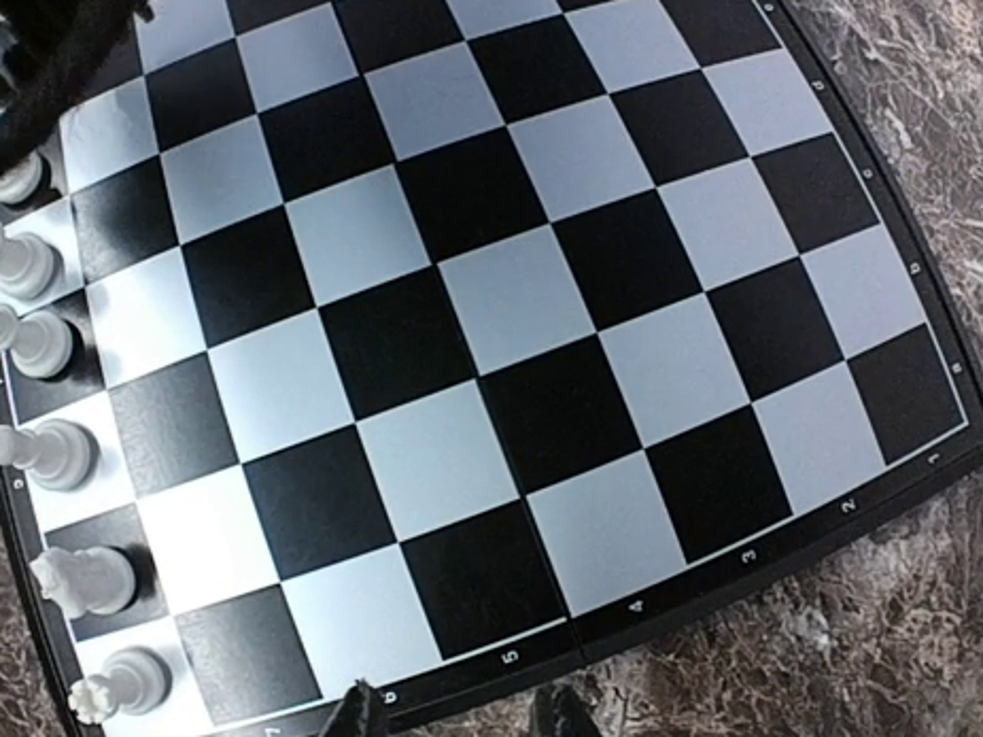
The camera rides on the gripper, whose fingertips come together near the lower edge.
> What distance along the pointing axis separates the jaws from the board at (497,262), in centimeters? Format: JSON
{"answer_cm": 11.6}
